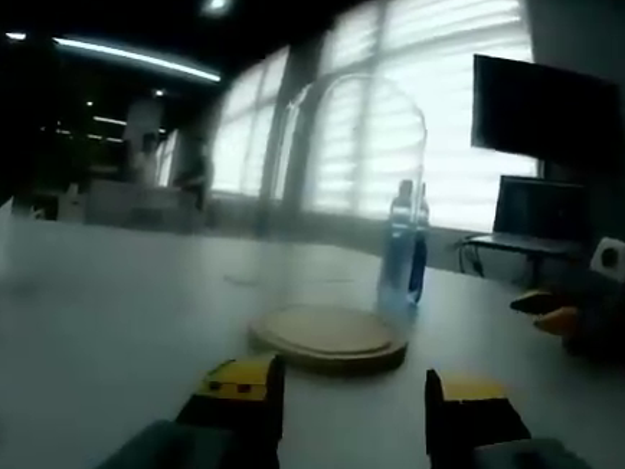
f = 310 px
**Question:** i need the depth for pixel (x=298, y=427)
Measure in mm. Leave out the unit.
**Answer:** 168

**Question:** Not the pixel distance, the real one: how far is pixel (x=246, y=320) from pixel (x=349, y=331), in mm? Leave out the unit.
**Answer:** 131

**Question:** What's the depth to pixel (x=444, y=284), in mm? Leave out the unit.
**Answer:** 755

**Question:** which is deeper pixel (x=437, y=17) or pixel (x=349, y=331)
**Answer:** pixel (x=437, y=17)

